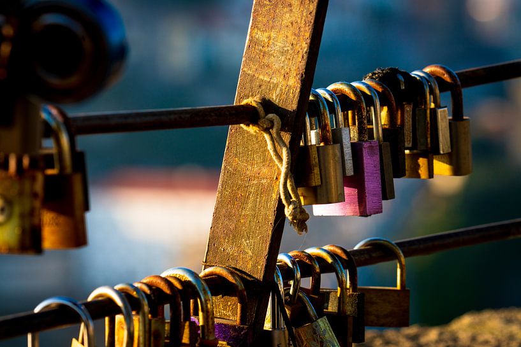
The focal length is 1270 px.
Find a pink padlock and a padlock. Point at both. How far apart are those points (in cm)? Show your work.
Pink padlock: at (363, 165), depth ≈ 73.3 cm
Padlock: at (63, 187), depth ≈ 55.7 cm
Offset in the image plane ≈ 14.6 cm
Depth offset = 73.3 − 55.7 = 17.6 cm
Total distance = √(offset in the image plane² + depth offset²) = √(14.6² + 17.6²) = 22.9 cm
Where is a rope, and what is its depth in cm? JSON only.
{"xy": [283, 164], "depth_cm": 67.1}
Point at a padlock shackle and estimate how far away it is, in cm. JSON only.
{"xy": [201, 297], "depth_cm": 64.8}
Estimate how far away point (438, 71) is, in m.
0.81
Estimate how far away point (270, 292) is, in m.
0.69
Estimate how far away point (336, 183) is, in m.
0.70
